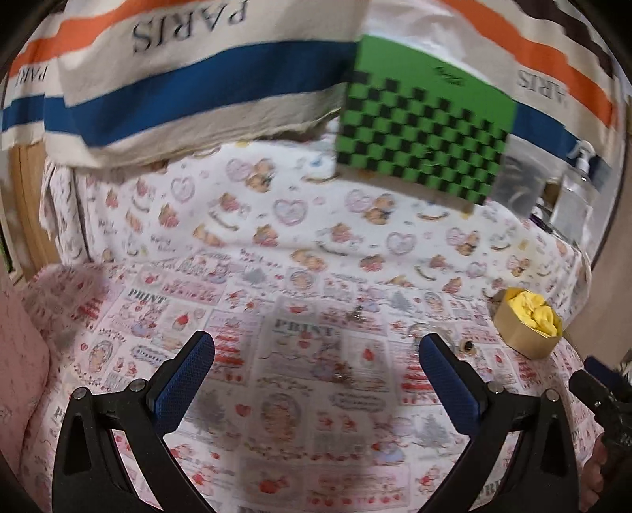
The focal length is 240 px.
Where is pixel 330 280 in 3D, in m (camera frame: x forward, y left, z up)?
(0.287, -0.019, -0.021)

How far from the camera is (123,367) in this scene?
0.465 ft

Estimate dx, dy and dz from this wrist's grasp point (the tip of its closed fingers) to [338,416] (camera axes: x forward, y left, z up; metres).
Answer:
(0.018, -0.018, -0.075)

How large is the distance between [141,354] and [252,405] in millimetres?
106

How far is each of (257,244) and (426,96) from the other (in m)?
0.24

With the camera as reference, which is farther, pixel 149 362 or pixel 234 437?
pixel 149 362

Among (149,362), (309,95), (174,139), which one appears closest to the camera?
(149,362)

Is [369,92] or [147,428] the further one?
[369,92]

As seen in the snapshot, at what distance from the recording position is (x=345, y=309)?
0.25m

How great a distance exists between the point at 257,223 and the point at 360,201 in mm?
116

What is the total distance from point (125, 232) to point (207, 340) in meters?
0.32

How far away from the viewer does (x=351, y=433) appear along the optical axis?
138 mm

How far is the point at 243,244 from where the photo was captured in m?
0.29

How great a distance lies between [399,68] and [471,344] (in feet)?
0.96

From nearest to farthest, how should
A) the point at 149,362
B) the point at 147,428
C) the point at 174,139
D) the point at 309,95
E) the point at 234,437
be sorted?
the point at 147,428
the point at 234,437
the point at 149,362
the point at 174,139
the point at 309,95

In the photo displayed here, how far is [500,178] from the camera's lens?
0.860 ft

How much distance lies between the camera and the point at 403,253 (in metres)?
0.28

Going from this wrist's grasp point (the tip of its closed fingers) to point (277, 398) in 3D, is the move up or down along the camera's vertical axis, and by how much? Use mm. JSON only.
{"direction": "down", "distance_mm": 63}

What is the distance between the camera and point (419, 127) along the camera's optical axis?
0.18 m

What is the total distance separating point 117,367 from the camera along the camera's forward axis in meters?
0.14

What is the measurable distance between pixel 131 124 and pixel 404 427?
0.38 m

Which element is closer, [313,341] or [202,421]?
[202,421]

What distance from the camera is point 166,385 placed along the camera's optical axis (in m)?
0.06

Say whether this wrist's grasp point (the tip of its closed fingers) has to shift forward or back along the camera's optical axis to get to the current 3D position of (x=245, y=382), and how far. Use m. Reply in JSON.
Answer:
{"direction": "forward", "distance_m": 0.030}

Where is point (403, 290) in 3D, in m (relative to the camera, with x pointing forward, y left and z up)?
(0.296, -0.115, -0.034)

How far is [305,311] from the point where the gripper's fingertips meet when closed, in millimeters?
107

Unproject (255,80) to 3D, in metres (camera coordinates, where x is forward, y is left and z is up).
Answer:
(0.181, 0.057, 0.178)
